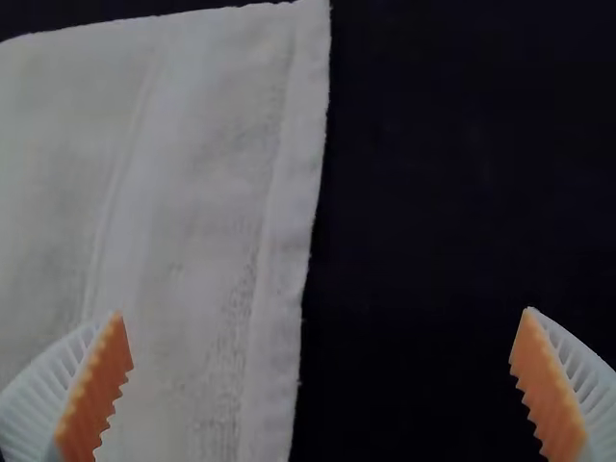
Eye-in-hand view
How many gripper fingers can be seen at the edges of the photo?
Two
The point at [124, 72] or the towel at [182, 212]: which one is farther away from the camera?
point at [124, 72]
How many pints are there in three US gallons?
There are 24 US pints in three US gallons.
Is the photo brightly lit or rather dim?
The photo is rather dim, with much of the right side almost black.
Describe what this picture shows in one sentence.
A white cloth with a hemmed edge lies on a very dark surface, with the ribbed white and orange fingers of a gripper at the lower left and lower right.
